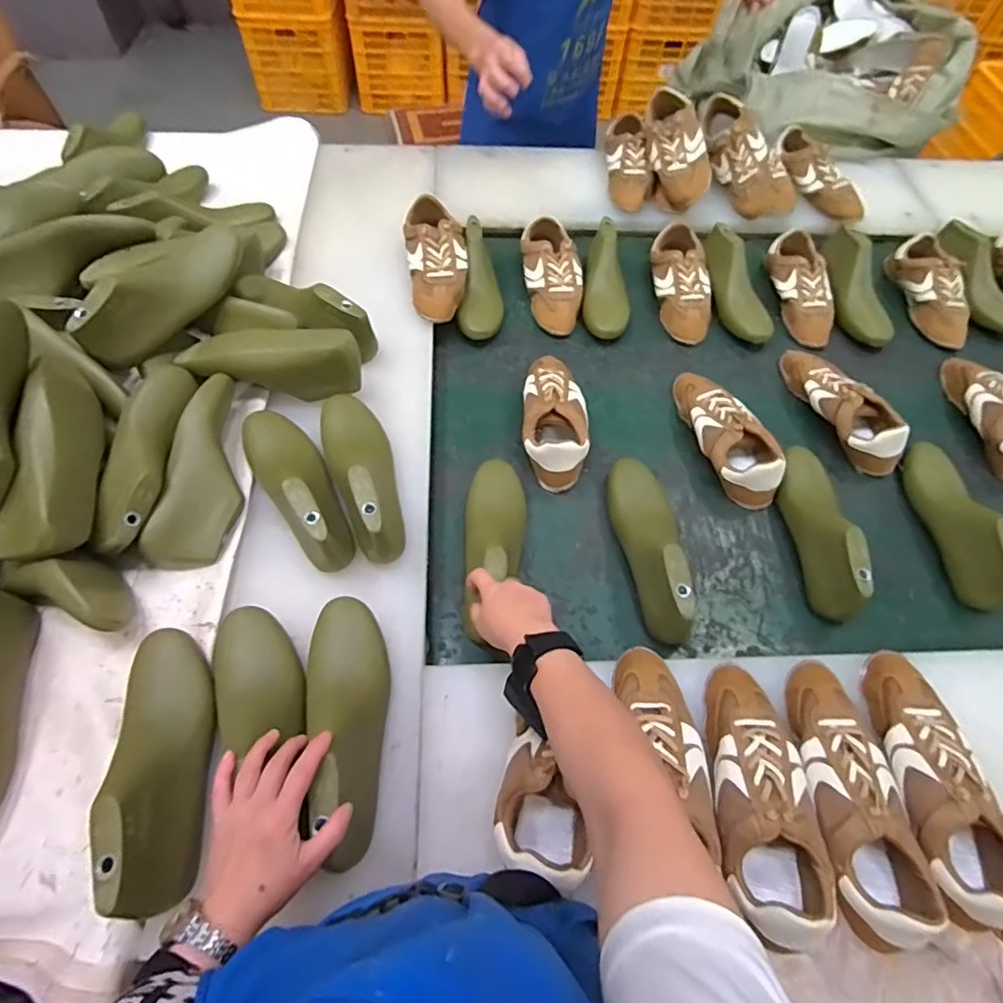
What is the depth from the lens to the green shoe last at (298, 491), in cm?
67.1
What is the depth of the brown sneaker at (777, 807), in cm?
54.1
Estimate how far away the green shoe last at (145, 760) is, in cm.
52.0
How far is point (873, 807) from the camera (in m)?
0.503
